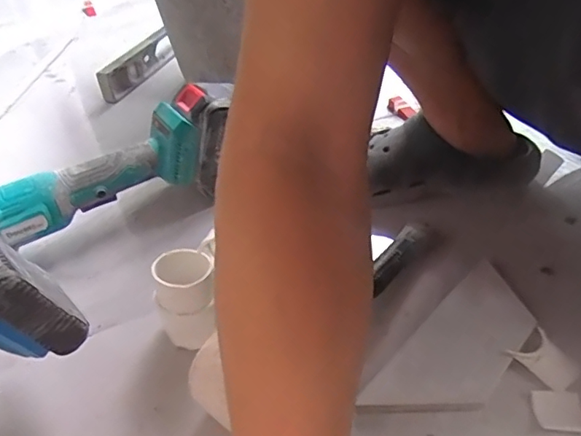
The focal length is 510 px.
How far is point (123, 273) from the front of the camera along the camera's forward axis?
1.727ft

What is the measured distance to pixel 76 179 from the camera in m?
0.510

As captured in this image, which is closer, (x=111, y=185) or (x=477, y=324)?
(x=477, y=324)

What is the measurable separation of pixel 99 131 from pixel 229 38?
0.257m

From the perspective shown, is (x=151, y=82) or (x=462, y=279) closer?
(x=462, y=279)

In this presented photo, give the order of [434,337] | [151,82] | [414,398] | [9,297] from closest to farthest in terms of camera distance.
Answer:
[9,297] → [414,398] → [434,337] → [151,82]

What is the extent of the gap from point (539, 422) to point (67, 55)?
98.7 centimetres

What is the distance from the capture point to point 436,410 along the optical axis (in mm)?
388

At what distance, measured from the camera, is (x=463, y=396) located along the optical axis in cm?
39.7

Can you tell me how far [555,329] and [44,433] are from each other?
42.3cm

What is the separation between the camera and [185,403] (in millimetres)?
405

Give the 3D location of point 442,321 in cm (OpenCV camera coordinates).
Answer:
(13.4, 9.1, 45.0)

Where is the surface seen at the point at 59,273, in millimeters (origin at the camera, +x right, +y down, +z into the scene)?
(-235, 56, 514)

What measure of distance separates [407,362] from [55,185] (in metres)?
0.370

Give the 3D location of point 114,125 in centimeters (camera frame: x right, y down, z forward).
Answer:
(-28.2, -14.9, 81.0)

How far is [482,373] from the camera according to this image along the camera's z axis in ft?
1.345

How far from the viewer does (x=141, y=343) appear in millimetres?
456

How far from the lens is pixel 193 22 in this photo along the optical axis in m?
0.666

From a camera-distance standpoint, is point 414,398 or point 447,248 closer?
point 414,398

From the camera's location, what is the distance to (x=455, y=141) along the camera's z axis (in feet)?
1.755

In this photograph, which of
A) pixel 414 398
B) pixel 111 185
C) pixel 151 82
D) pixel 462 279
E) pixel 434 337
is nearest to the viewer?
pixel 414 398

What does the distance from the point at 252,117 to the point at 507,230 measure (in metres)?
0.430

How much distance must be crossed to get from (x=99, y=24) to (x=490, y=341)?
1084 mm
